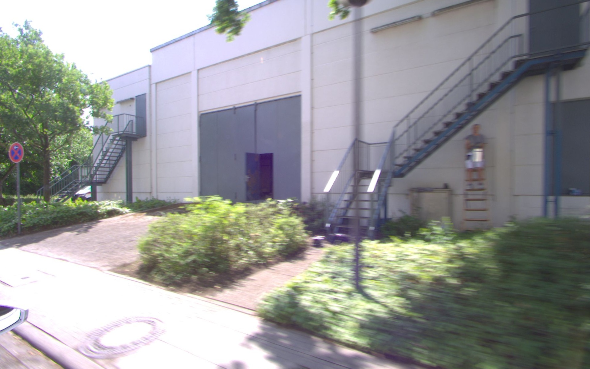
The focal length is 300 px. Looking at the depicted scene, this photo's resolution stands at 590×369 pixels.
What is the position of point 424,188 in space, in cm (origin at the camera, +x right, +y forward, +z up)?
(396, 924, 5)

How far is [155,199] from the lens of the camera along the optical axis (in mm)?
14950

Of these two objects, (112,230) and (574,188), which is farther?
(112,230)

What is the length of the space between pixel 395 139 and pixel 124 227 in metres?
8.49

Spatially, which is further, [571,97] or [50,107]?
[50,107]

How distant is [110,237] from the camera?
8049 mm

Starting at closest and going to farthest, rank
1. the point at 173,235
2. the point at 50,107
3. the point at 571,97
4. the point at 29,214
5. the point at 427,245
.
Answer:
1. the point at 173,235
2. the point at 427,245
3. the point at 571,97
4. the point at 29,214
5. the point at 50,107

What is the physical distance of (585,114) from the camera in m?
7.27

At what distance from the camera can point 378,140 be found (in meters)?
9.93

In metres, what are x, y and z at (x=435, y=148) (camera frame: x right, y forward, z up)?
(4.05, 8.71, 1.16)

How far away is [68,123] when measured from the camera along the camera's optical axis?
443 inches

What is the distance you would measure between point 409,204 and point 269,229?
5219 mm

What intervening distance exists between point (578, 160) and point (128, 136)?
18.5m

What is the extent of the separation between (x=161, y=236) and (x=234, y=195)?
26.7ft

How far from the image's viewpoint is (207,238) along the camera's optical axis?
517 centimetres

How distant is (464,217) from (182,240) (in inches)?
302

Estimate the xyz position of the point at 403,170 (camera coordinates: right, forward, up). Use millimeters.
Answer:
(2987, 8298, 515)

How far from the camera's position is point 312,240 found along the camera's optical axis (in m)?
7.07

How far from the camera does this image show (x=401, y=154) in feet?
31.3

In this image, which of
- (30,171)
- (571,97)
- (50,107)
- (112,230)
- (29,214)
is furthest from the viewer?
(30,171)

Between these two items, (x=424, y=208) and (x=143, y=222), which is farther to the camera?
(x=143, y=222)

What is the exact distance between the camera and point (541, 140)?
7593 millimetres

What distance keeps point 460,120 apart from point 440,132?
132cm
